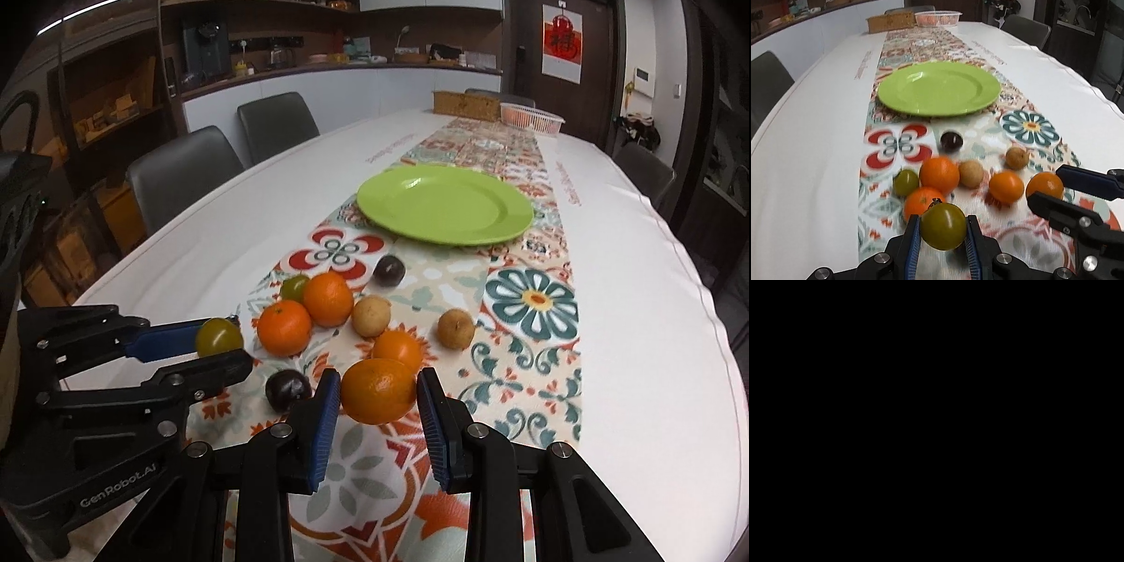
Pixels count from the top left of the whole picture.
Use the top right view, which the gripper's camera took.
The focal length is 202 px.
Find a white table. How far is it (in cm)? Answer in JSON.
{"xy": [797, 143], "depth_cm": 27.4}
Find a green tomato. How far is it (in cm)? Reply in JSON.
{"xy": [944, 230], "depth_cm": 10.7}
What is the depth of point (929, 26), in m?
0.880
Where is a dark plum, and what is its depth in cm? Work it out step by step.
Position in the image: (951, 141)
Opposite edges: (940, 142), (963, 142)
Span in pixels = 963 − 940 = 23 px
Actual span ≈ 2.7 cm
Depth = focal length × actual span / span in pixels = 202 × 2.7 / 23 = 23.7 cm
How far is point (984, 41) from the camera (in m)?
0.645
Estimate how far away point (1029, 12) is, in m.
1.459
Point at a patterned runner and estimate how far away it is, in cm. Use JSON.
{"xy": [1010, 130], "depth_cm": 27.6}
